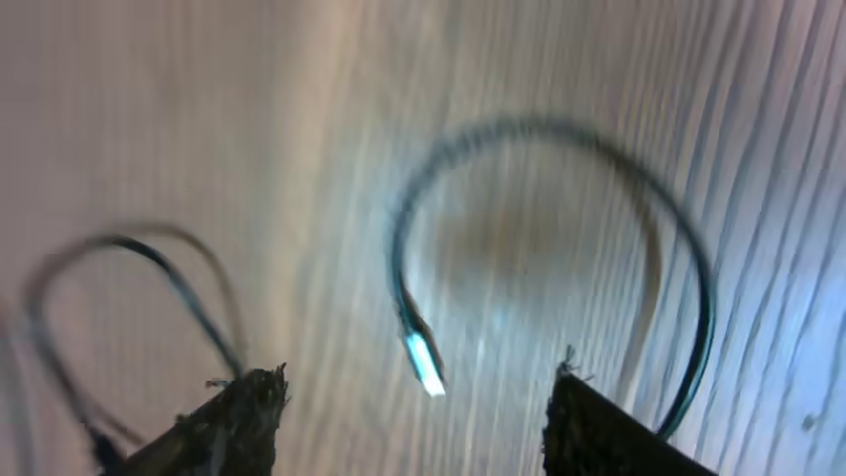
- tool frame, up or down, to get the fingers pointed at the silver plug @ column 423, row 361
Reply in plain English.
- In the end effector's frame, the vertical direction toward the silver plug @ column 423, row 361 is down.
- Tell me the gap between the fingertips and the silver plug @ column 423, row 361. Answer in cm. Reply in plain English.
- The Euclidean distance from the gripper fingertips to the silver plug @ column 423, row 361 is 9.5 cm.
